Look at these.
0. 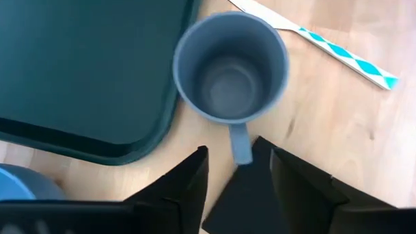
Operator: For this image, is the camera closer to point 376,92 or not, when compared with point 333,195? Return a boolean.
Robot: false
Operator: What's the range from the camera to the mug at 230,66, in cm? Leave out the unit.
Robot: 26.1
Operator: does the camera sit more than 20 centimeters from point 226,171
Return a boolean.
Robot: true
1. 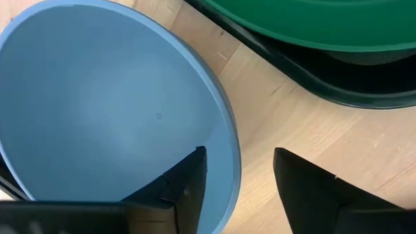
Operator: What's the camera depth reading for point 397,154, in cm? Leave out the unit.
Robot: 14.9
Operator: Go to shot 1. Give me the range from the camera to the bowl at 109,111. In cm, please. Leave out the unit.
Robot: 17.8
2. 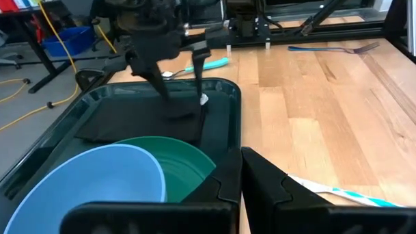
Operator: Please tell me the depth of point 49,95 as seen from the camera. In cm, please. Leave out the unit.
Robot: 229.1
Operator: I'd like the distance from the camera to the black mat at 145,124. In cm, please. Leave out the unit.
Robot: 41.1
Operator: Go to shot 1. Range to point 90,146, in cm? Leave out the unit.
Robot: 16.6
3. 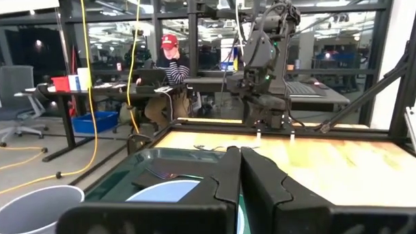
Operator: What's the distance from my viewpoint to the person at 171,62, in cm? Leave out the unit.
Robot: 245.2
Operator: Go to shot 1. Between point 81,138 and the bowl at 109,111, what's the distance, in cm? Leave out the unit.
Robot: 2.9
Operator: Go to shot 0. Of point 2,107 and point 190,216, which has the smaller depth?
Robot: point 190,216
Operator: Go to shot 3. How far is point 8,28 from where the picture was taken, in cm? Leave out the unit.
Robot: 361.3
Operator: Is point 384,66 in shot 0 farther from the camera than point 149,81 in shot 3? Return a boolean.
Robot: false
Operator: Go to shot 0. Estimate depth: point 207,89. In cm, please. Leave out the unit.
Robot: 26.0
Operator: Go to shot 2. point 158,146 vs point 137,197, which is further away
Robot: point 158,146
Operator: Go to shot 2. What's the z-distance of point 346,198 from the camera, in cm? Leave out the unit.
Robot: 26.2
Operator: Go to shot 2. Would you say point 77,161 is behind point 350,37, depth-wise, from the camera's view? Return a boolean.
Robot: false
